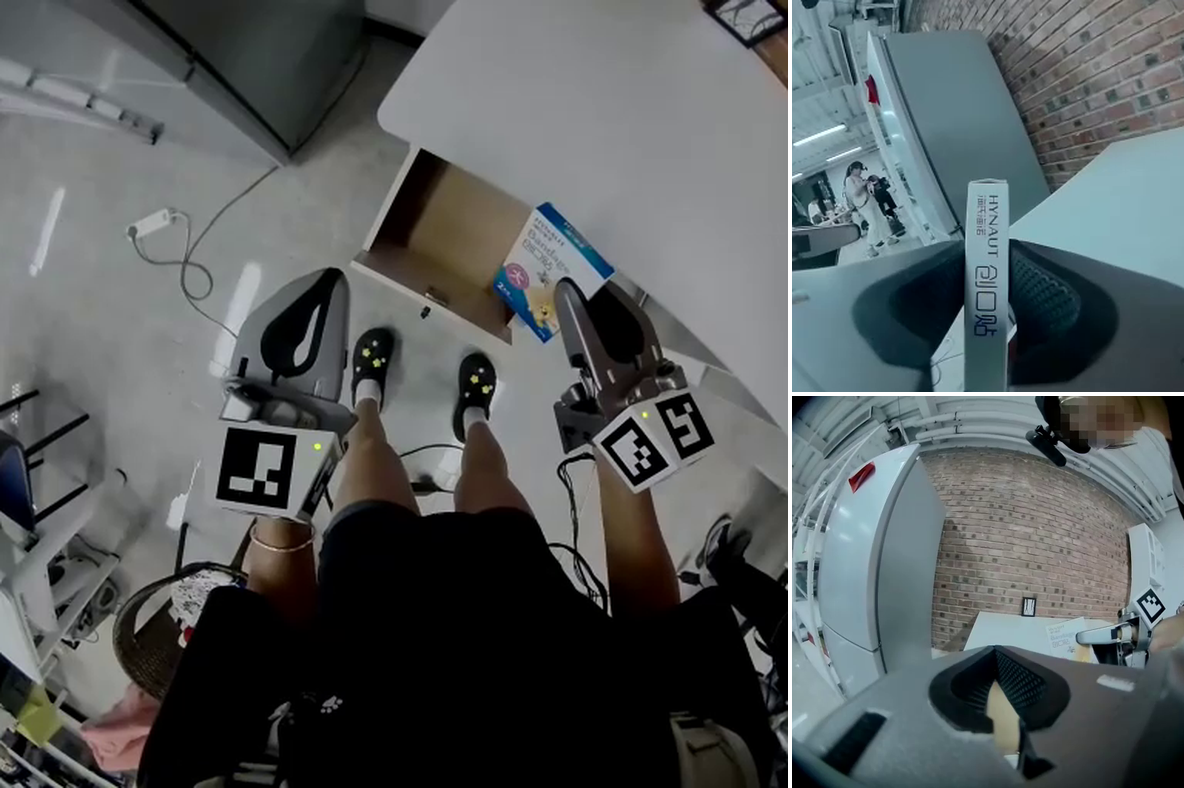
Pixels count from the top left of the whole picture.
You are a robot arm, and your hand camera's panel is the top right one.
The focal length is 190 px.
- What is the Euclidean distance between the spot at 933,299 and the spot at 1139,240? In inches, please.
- 10.2 inches
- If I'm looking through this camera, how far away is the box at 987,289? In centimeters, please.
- 10.5 centimeters
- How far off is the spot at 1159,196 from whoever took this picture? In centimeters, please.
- 25.9 centimeters
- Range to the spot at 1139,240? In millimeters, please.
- 218 millimeters
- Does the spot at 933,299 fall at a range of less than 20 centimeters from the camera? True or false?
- true
